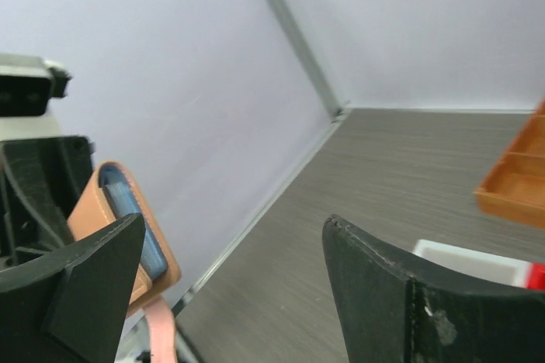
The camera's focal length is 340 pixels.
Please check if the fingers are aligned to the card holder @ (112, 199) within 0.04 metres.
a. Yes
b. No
b
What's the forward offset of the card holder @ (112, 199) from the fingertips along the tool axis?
2.3 centimetres
